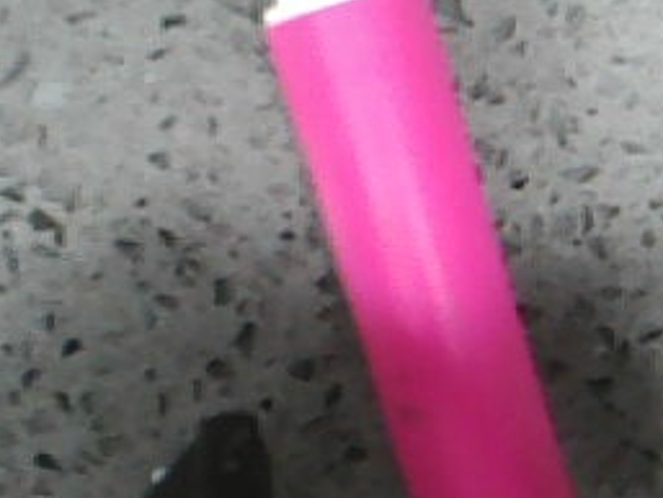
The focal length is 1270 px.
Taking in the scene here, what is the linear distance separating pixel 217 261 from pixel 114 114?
0.018m

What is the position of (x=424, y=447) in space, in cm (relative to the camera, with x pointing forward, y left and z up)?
(12.0, -0.9, -1.8)

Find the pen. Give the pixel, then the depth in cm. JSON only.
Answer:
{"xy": [437, 414], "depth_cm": 11.8}

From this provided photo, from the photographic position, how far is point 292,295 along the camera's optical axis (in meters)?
0.130

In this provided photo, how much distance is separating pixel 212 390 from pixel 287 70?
3.4 cm

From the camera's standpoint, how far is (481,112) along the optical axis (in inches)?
5.10

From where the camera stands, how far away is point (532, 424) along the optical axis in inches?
4.74

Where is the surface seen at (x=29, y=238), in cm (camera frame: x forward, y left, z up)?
(12.7, 2.9, 0.1)

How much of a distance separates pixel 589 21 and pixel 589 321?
0.031 meters

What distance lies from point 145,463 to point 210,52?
0.134 feet

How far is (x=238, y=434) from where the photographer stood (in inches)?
4.38

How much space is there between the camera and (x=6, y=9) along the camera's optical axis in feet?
0.411

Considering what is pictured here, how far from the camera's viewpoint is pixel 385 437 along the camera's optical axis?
0.132 m

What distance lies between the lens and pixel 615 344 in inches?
5.22

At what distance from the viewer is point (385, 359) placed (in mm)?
120
